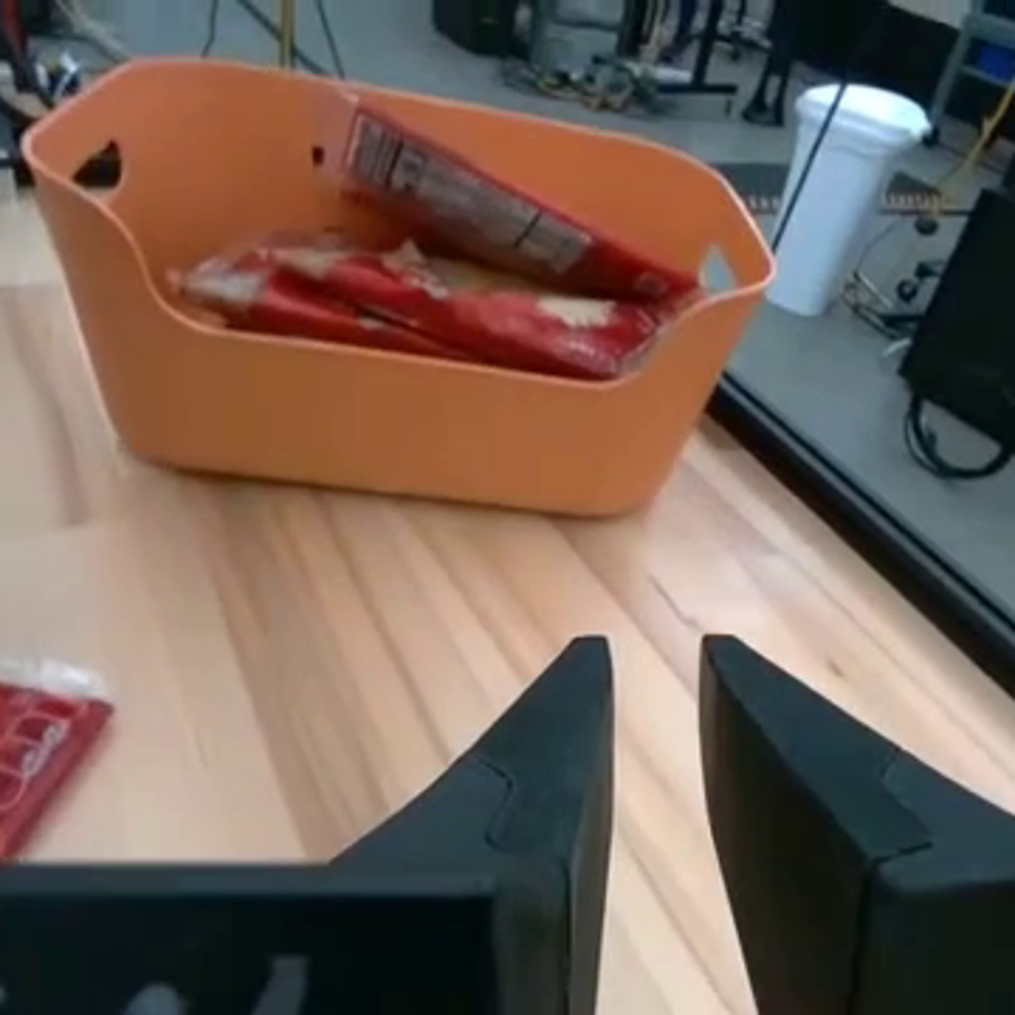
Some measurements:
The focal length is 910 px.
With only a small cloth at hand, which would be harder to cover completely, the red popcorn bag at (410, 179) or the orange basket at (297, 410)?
the orange basket
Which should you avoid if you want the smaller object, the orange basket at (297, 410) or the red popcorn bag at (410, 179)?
the orange basket
